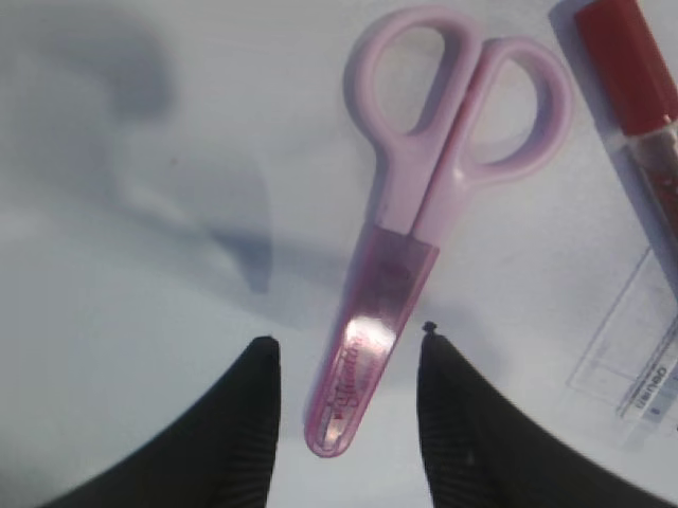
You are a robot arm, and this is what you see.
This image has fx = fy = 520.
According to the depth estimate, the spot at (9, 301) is 14.4 centimetres from the camera.
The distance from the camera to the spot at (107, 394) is 15.0 centimetres.
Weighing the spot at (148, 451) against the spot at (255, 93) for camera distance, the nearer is the spot at (148, 451).
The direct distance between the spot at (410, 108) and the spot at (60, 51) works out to 8.7 centimetres.
